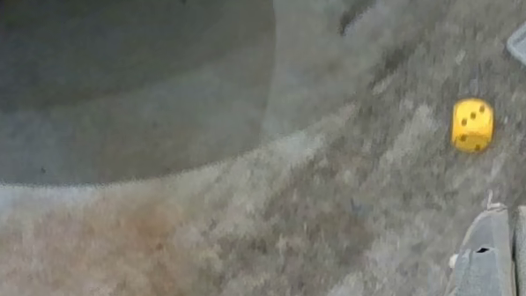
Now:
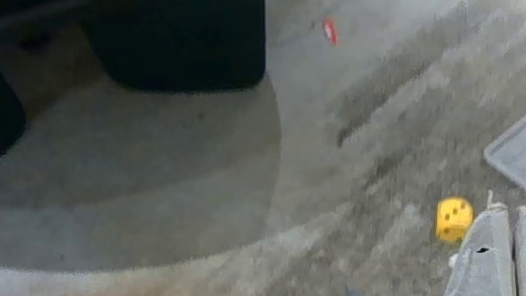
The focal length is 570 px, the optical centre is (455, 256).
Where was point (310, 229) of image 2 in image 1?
[311, 135]
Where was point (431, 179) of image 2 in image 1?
[447, 74]
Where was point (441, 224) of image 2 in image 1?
[458, 130]
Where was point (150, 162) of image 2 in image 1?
[129, 57]
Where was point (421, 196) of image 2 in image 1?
[436, 95]
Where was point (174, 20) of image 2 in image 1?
out of view
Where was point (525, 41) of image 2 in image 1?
out of view
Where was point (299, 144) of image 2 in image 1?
[295, 32]
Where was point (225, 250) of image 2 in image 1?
[218, 160]
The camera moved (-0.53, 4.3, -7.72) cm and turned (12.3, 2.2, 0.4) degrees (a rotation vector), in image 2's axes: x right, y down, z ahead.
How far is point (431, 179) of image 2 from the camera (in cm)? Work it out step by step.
In image 1: (447, 74)
Lens distortion: small
Corrected for the turn = (447, 74) rotated by (-12.3, -2.2, -0.4) degrees = (425, 202)
Disparity in y = 202 - 179 = 23 px
Pixels from centre = 202 - 256 = -54 px
Depth = (focal length × move down - pixels from centre × move ahead) / disparity = (570 × 4.3 - (-54) × (-7.72)) / 23 = (2451 - 416.88) / 23 = 2034.12 / 23 = 88.4 cm
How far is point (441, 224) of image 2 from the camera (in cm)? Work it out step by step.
In image 1: (458, 130)
Lens distortion: small
Corrected for the turn = (458, 130) rotated by (-12.3, -2.2, -0.4) degrees = (436, 254)
Disparity in y = 254 - 224 = 30 px
Pixels from centre = 254 - 256 = -2 px
Depth = (focal length × move down - pixels from centre × move ahead) / disparity = (570 × 4.3 - (-2) × (-7.72)) / 30 = (2451 - 15.44) / 30 = 2435.56 / 30 = 81.2 cm
